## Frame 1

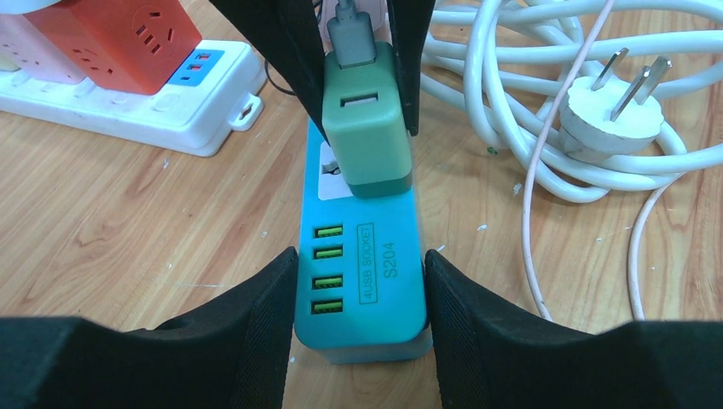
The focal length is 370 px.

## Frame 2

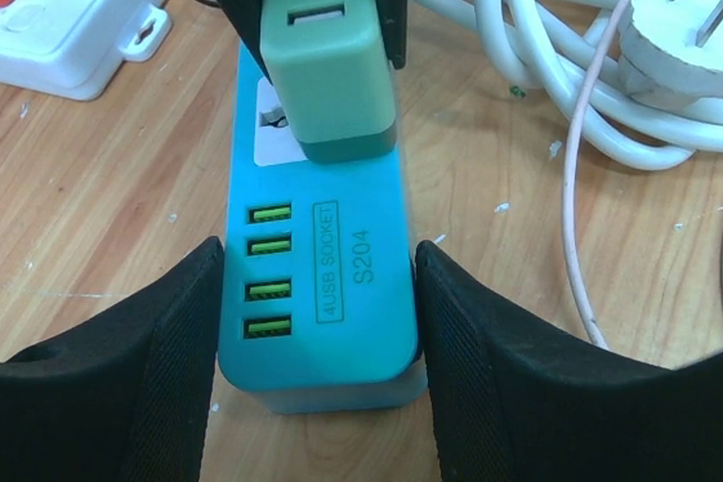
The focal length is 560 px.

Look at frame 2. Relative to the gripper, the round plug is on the right.
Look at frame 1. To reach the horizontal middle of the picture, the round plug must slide left.
